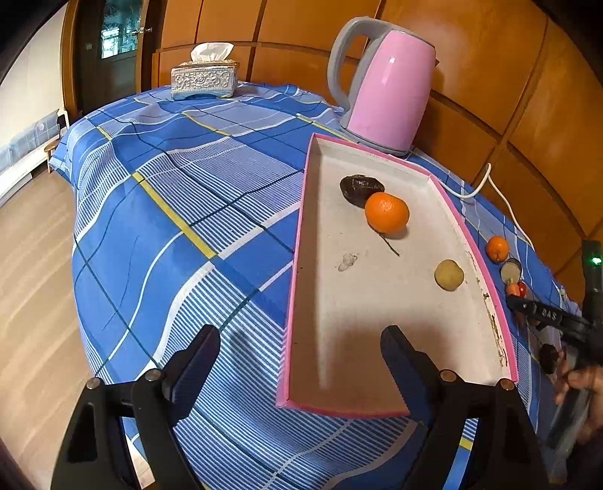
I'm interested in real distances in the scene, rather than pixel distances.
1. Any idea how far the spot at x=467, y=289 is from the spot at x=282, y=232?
188 mm
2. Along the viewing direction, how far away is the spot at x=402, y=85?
257 mm
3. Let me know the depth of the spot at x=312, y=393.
110 mm
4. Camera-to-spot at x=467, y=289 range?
186 mm
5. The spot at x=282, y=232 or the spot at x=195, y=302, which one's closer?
The spot at x=195, y=302
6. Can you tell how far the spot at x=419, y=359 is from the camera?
79 mm
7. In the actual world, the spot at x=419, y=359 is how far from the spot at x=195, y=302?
130 mm
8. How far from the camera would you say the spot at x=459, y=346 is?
145 mm
